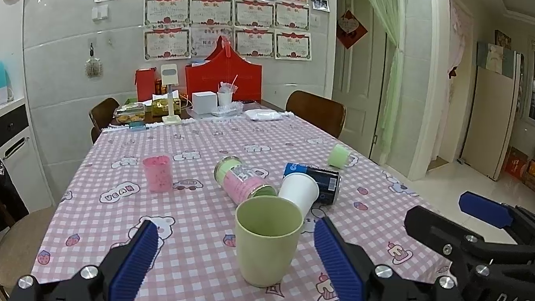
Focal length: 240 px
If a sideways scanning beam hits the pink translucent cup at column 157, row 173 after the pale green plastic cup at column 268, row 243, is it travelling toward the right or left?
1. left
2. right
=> 1.
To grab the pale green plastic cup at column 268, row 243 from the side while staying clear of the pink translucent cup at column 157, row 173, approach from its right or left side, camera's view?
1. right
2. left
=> 1.
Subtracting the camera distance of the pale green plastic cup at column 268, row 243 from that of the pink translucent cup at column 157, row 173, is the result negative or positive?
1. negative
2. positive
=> 2.
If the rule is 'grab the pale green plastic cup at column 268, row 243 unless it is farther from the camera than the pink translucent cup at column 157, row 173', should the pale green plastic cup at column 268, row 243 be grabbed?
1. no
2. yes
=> 2.
